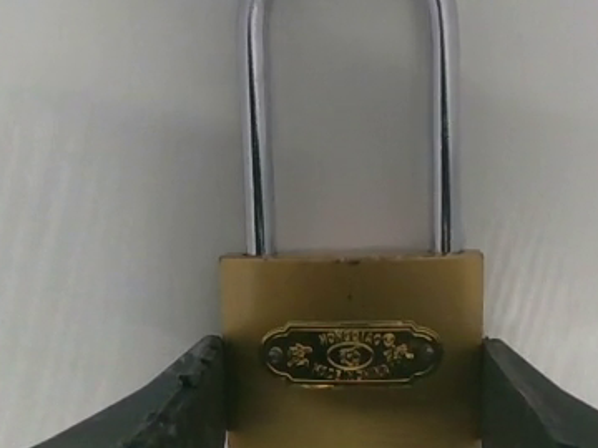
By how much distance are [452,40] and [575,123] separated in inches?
1.31

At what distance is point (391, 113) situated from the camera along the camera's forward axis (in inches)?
5.64

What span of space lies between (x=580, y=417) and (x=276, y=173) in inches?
3.25

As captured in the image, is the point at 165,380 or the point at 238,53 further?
the point at 238,53

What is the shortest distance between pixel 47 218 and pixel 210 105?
45mm

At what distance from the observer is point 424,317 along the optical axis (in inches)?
5.12

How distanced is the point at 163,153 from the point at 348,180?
0.041 metres

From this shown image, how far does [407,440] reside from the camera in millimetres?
132

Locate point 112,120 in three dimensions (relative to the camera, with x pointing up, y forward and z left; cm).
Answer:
(2.2, 14.7, 4.0)

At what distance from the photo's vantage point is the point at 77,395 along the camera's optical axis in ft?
0.508

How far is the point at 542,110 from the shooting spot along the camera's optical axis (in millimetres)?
141

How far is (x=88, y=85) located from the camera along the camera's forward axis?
146mm

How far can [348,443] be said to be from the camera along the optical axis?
0.437 feet

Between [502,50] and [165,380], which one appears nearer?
[165,380]

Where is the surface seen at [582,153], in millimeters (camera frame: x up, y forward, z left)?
(16, 142, -64)

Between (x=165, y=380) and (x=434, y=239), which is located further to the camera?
(x=434, y=239)

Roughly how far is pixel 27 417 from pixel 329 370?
3.01 inches

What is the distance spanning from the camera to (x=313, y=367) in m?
0.132

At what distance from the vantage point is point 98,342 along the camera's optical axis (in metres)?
0.153

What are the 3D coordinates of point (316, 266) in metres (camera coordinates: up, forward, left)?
(-0.009, 0.132, -0.004)

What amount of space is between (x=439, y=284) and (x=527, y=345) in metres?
0.035
